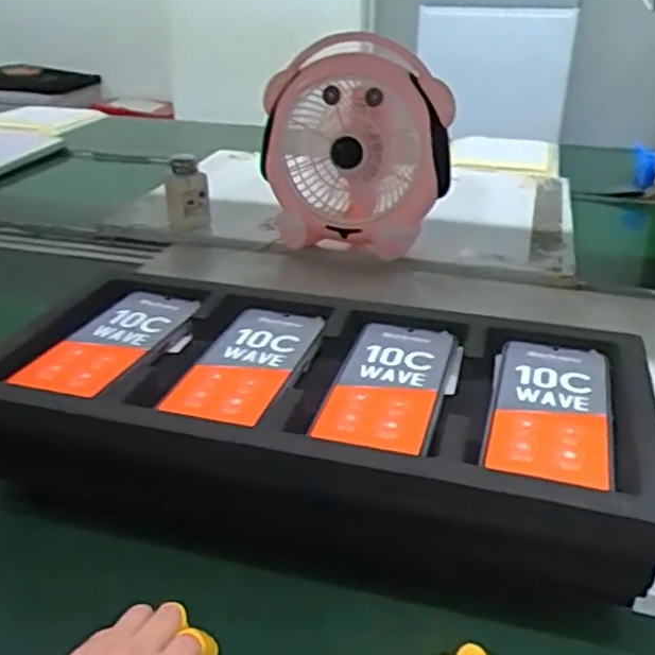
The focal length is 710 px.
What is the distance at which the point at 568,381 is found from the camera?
20.95 inches

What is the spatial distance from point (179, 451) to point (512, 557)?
220 millimetres

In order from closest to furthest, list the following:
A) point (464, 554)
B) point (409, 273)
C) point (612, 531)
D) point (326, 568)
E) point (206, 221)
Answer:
point (612, 531) → point (464, 554) → point (326, 568) → point (409, 273) → point (206, 221)

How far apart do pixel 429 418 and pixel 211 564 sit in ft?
0.622

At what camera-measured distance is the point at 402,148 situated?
0.966 m

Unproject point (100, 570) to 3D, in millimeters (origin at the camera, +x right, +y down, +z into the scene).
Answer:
(-164, 175, 515)

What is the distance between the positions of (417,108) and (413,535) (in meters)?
0.614

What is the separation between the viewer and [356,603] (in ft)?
1.580

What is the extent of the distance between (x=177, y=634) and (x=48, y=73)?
2.608 m

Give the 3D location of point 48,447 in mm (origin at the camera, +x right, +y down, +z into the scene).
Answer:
(-195, 84, 496)

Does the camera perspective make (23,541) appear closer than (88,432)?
No

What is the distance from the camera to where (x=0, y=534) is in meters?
0.536

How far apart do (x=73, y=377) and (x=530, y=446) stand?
1.078ft

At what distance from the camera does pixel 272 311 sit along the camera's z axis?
627 mm

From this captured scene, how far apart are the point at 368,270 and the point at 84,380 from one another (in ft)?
1.611

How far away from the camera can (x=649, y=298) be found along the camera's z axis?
881mm

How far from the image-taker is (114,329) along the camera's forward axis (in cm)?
59.6

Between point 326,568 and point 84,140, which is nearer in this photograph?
point 326,568

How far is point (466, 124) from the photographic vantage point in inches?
94.53

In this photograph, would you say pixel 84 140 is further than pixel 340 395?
Yes

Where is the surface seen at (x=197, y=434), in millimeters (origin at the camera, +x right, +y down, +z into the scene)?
(-84, 69, 462)

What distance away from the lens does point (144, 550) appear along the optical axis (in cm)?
53.0

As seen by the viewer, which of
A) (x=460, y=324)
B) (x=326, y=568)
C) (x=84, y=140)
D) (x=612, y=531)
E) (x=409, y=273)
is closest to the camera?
(x=612, y=531)
